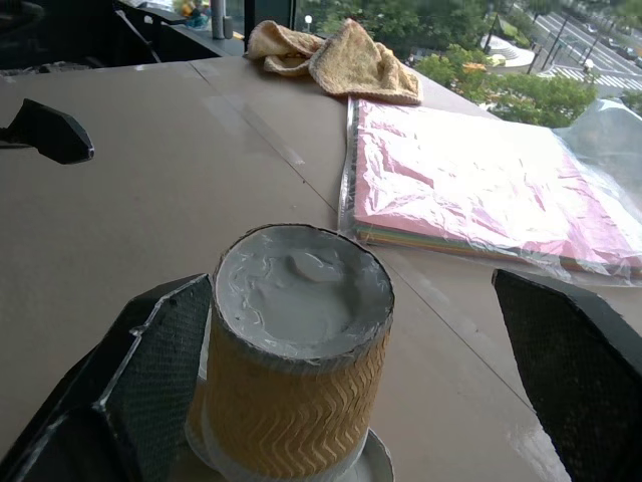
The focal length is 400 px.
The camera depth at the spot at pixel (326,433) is 12.5 centimetres.
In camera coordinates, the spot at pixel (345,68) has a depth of 63.2 centimetres.
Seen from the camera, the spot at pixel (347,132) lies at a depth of 51.5 centimetres.
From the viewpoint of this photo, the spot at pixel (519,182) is 45.1 centimetres away.
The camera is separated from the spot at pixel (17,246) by 33.6 centimetres.
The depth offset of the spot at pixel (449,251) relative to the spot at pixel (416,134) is -13.1 centimetres.
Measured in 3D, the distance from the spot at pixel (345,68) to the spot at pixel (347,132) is 17.8 centimetres.
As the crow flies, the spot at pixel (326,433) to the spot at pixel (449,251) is 28.5 centimetres.
